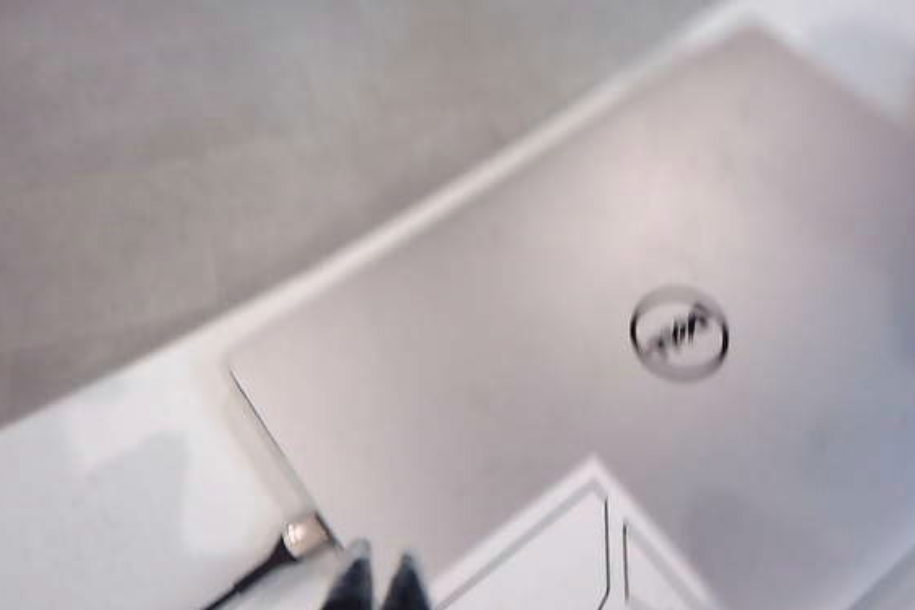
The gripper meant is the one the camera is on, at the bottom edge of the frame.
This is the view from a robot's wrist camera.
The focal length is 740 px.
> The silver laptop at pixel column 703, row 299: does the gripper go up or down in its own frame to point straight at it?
down
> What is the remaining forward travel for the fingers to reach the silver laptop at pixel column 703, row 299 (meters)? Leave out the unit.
0.215
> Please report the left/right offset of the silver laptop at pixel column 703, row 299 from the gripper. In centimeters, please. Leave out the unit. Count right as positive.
11.6
